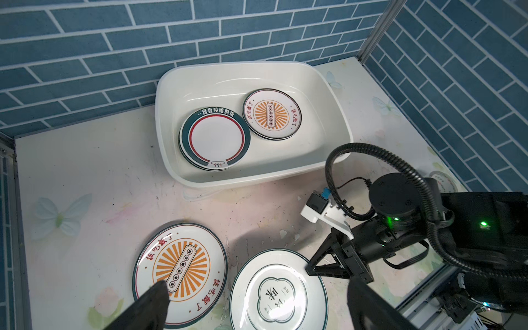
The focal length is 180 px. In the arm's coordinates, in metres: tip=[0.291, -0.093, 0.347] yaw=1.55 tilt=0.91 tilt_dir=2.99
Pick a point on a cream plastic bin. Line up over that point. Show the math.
Cream plastic bin: pixel (164, 128)
Where the gripper would land: (229, 277)
Gap right in the picture ≈ -0.167 m
Gap up in the picture ≈ 0.292 m
Picture right, in the arm's axes = (cos(yaw), sin(yaw)) = (cos(1.55), sin(1.55)) = (0.021, 1.000)
Picture up, in the arm's axes = (-sin(yaw), cos(yaw)) = (-1.000, 0.021)
Move = gap right * picture right + gap up * picture up = -0.167 * (0.021, 1.000) + 0.292 * (-1.000, 0.021) = (-0.296, -0.161) m
New position = tip + move = (0.291, -0.093) + (-0.296, -0.161) = (-0.005, -0.254) m
Distance to move = sqrt((-0.296)^2 + (-0.161)^2) = 0.337 m
Lined up before the move (within 0.02 m)? 0.337 >= 0.02, so no
